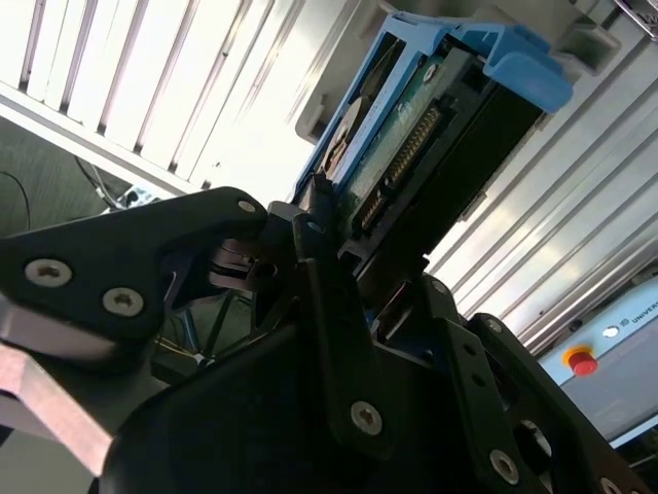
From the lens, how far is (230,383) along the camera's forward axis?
0.067m

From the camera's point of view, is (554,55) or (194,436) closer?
(194,436)

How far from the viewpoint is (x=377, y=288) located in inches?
5.05

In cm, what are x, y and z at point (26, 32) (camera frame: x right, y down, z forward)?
(-28.3, -20.0, 38.0)

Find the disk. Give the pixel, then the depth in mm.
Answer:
(432, 134), 108 mm

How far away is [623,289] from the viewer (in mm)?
492

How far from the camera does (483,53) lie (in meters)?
0.107

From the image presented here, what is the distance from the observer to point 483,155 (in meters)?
0.107

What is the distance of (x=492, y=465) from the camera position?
0.069 meters

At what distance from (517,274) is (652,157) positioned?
0.181m

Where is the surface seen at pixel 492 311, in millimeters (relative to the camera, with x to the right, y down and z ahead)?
(214, 85, 524)

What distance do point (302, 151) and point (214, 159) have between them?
96 millimetres

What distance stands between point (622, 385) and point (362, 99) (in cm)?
57.0

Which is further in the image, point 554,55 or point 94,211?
point 94,211

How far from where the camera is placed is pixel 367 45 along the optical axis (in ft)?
1.188

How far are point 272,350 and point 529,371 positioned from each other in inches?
2.81

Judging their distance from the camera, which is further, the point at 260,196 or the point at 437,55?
the point at 260,196

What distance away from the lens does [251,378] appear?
0.070 m
